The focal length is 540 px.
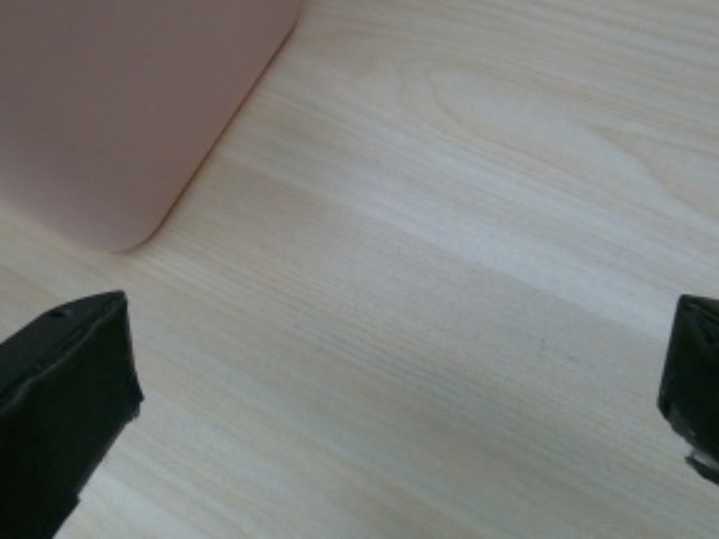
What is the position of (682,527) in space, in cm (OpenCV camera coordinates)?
(9.5, 7.6, 15.9)

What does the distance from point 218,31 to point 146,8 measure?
0.037 metres

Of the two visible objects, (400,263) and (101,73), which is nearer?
(101,73)

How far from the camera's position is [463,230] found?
19.9 cm

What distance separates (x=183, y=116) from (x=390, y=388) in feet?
0.404

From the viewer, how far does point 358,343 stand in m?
0.190

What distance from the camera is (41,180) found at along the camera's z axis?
6.44 inches

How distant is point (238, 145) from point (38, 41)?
0.092 m

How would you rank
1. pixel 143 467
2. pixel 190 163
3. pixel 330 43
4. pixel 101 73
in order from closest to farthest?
1. pixel 101 73
2. pixel 143 467
3. pixel 190 163
4. pixel 330 43

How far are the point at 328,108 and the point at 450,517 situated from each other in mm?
160

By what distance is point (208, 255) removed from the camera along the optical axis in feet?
0.682

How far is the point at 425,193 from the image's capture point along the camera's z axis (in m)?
0.207

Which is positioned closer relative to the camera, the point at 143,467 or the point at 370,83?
the point at 143,467

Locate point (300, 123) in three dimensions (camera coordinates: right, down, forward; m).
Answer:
(-0.024, -0.060, 0.224)

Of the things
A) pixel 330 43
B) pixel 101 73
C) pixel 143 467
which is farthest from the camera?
pixel 330 43

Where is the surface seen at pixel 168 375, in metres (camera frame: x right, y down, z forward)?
(-0.069, 0.038, 0.193)

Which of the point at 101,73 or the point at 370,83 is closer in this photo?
the point at 101,73

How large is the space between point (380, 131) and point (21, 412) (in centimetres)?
17.9

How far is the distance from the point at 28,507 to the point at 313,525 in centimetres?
12.2

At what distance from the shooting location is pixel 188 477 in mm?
180

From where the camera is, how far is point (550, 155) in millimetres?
206

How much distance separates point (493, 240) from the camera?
197 mm

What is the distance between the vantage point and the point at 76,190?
173 millimetres
